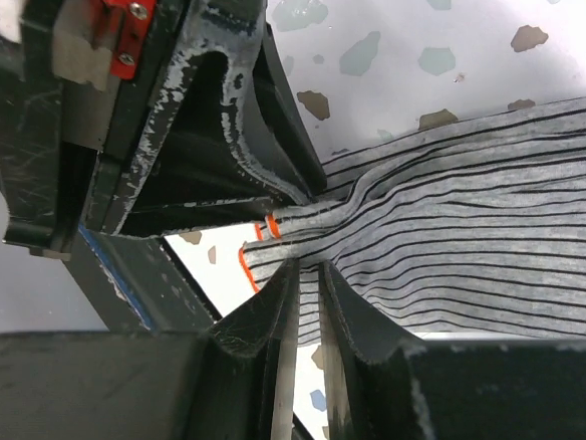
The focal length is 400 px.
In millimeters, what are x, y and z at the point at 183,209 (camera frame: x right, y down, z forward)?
(-38, -4, 140)

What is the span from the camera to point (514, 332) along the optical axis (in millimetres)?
154

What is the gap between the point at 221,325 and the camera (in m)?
0.088

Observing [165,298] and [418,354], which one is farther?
[165,298]

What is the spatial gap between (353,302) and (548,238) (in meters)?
0.086

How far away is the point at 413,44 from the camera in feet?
0.504

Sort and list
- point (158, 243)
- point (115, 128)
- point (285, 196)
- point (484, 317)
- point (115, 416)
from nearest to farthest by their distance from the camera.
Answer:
1. point (115, 416)
2. point (115, 128)
3. point (285, 196)
4. point (484, 317)
5. point (158, 243)

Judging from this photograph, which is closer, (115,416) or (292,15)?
(115,416)

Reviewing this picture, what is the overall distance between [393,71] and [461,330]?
0.372 feet

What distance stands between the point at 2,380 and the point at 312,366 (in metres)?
0.213

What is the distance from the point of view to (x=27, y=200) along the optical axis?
94 millimetres

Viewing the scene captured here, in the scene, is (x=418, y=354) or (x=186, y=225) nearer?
(x=418, y=354)

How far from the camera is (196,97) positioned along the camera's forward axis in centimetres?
9.2

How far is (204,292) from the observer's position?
0.261m

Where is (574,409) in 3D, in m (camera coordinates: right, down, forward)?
(0.022, 0.015, 0.029)

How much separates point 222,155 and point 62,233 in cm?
4.9

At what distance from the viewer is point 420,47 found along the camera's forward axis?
0.501 feet

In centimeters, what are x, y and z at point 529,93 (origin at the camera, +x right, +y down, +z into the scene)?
(8.6, -4.6, 13.8)

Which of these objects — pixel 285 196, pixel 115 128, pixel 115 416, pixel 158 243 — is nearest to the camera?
pixel 115 416

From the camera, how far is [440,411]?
0.036 metres

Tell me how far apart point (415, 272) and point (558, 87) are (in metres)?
0.086

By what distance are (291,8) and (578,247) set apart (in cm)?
15.2

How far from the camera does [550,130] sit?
0.433 ft
